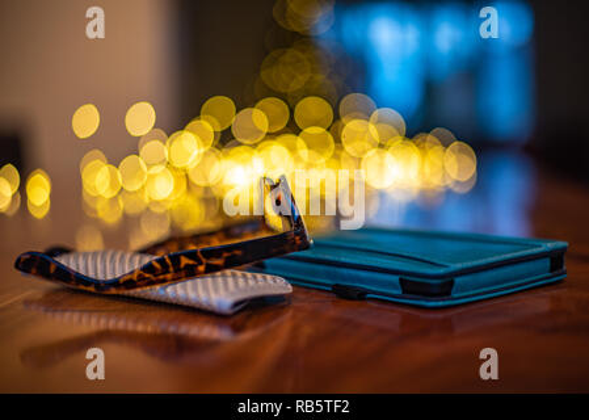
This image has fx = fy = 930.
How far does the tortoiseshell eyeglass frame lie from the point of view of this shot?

46.6 cm

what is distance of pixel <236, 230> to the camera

58.8 cm

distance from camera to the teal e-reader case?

47.6 cm

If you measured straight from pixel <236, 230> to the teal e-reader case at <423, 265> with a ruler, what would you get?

15.2 cm

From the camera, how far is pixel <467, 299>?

47.8 cm

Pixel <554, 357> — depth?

42.4 cm

